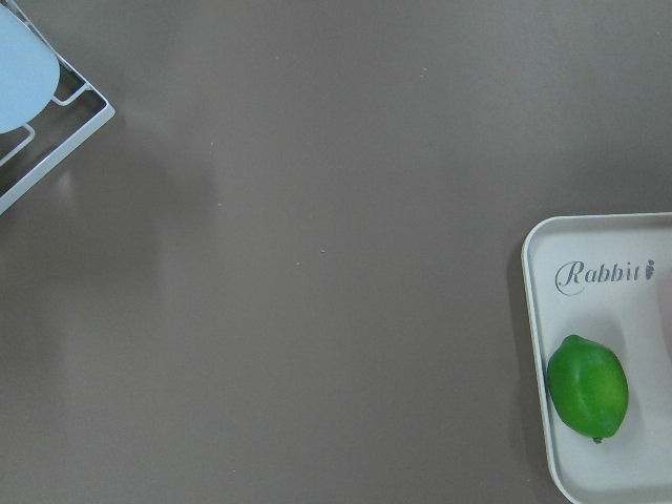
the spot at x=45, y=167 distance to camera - 37.7 cm
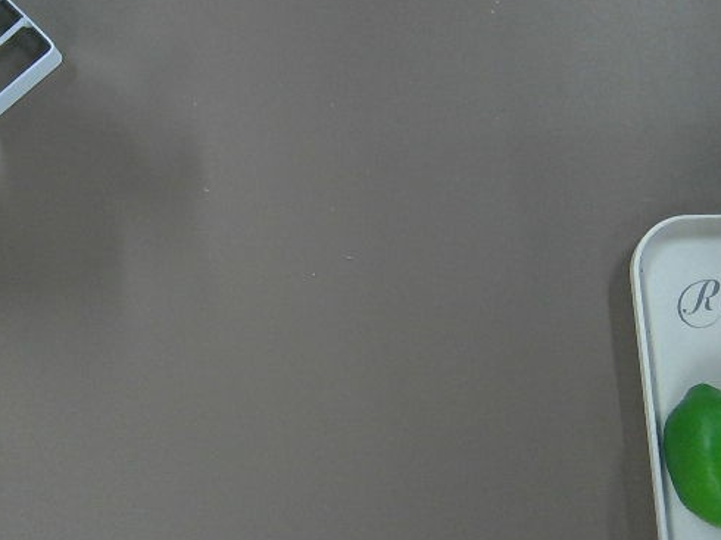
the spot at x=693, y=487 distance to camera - 34.1 cm
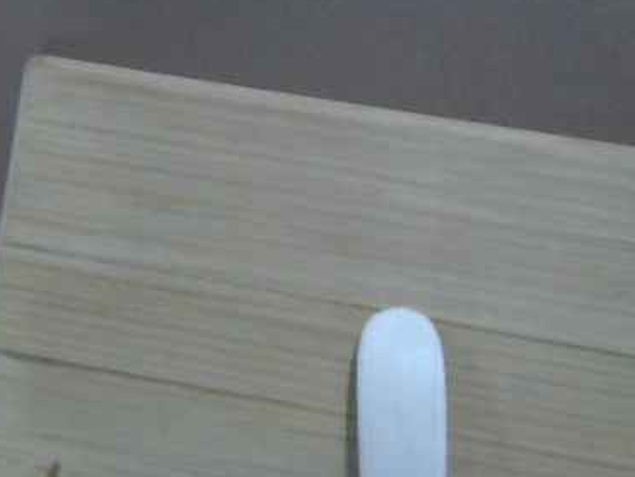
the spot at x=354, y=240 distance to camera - 16.3 cm
